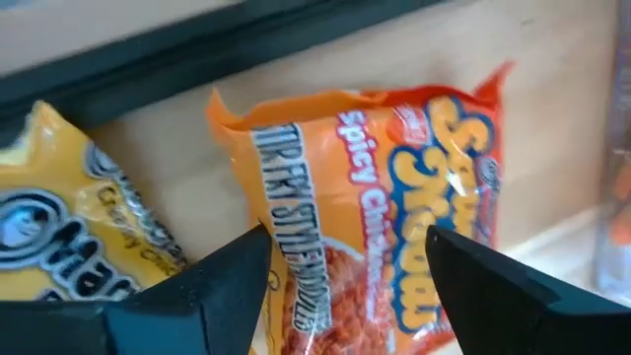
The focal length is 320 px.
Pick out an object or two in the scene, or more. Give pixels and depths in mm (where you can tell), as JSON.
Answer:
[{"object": "orange-red Maruchan packet", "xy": [394, 197], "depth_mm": 108}, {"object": "yellow packet", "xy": [59, 227]}]

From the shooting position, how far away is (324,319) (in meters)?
0.106

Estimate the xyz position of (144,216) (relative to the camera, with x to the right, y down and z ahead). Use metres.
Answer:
(-0.063, 0.013, 0.115)

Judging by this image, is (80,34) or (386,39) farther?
(386,39)

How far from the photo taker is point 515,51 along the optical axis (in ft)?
0.488

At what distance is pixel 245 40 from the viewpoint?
0.352 feet

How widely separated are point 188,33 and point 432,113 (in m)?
0.084

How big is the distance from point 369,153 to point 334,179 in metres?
0.014

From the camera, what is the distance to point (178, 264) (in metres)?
0.127

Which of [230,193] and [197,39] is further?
[230,193]

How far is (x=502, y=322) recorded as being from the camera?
0.224 feet

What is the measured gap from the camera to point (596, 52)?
0.534ft

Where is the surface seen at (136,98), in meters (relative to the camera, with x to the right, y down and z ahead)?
(-0.060, -0.027, 0.105)

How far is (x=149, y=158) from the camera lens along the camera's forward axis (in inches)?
4.62

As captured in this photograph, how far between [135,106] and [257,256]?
2.65 inches

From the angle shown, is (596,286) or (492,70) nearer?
(492,70)

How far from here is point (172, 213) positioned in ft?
0.414

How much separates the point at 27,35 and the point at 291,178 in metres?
0.092
